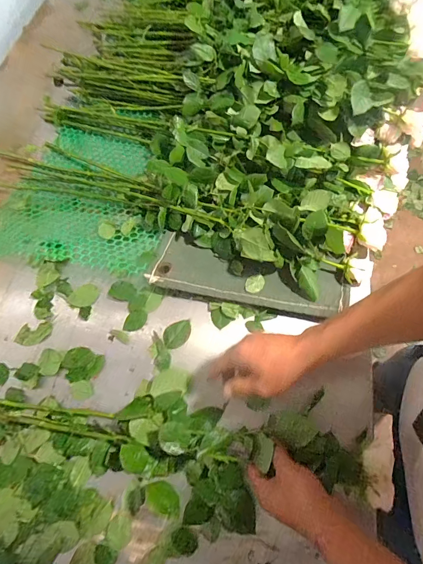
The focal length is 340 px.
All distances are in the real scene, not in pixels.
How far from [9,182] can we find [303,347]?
2.355 ft

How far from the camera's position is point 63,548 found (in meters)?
0.528

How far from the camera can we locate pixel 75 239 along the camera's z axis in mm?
674

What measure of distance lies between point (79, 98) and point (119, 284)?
0.509m

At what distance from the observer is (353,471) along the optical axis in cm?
45.7

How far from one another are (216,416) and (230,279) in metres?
0.213

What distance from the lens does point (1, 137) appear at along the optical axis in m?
0.832

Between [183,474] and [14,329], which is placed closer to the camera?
[183,474]

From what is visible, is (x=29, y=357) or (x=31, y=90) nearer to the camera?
(x=29, y=357)

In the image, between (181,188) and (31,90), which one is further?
(31,90)

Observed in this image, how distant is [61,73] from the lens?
0.808m

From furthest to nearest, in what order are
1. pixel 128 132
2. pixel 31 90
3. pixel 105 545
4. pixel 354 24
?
1. pixel 31 90
2. pixel 128 132
3. pixel 354 24
4. pixel 105 545

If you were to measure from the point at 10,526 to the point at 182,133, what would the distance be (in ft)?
2.173

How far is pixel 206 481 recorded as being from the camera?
0.493 m

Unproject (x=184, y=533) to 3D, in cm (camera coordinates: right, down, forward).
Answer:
(-2.8, 32.7, 50.9)

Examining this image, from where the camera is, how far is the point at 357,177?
0.617 m

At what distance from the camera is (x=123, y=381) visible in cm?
59.5

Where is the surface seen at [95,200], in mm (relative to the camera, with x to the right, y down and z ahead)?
(-226, -174, 725)

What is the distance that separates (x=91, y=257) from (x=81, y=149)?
0.315m

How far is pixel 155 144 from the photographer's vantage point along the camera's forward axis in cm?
73.2

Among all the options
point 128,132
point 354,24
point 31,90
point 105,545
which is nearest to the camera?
point 105,545

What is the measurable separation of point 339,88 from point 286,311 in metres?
0.411

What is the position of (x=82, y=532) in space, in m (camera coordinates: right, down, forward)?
(-0.161, 0.324, 0.531)
